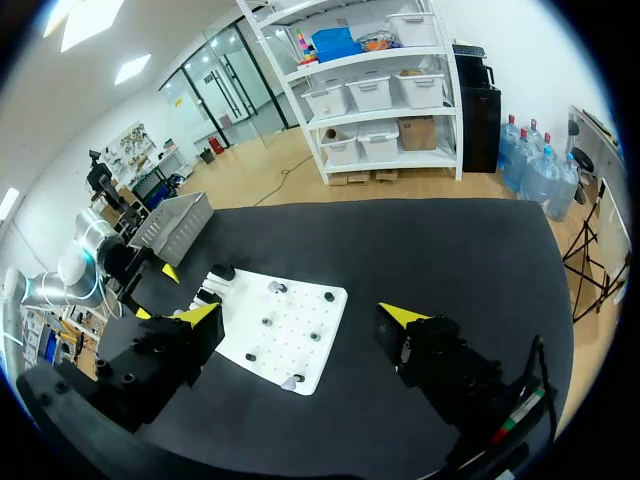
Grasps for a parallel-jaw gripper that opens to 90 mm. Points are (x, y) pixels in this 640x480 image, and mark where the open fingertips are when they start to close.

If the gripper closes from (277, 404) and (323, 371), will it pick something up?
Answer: No

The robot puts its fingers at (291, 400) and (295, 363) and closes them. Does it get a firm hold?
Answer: Yes

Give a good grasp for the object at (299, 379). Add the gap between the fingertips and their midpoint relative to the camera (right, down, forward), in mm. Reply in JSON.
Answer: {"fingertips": [[283, 405], [305, 358]], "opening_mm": 73, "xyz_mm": [-16, 187, 217]}

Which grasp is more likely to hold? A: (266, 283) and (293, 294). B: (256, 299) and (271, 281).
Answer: A

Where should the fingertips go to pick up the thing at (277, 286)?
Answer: [[271, 299], [287, 279]]

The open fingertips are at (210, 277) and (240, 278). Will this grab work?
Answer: Yes

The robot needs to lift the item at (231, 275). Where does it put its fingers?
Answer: [[222, 289], [233, 261]]

